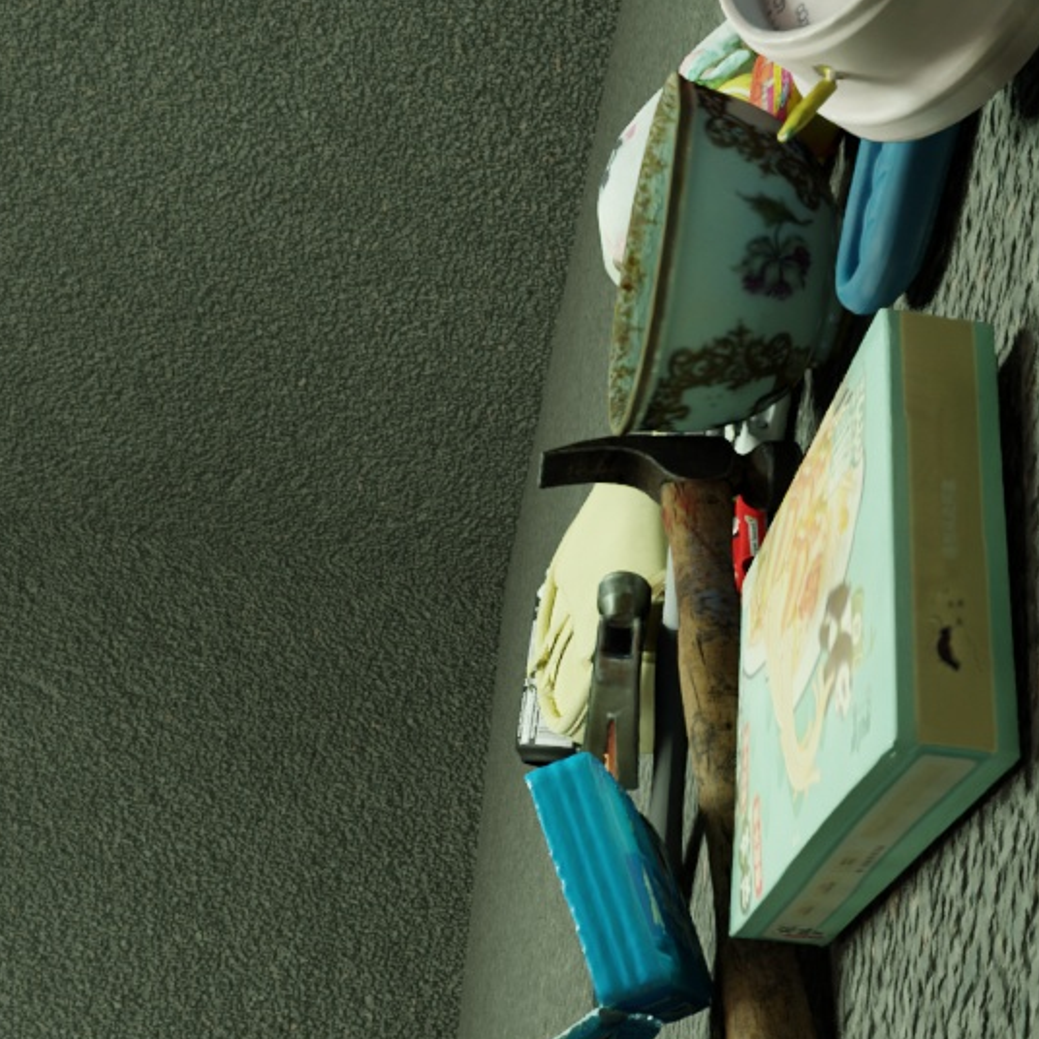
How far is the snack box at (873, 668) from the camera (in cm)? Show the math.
Opposite edges: (885, 311), (865, 909)
True size ≈ 19.6 cm
Size in the image = √((885 − 865)² + (909 − 311)²) = 598 px
Focal length ≈ 1780 px
Depth = focal length × true size / size in the image = 1780 × 19.6 / 598 = 58.3 cm
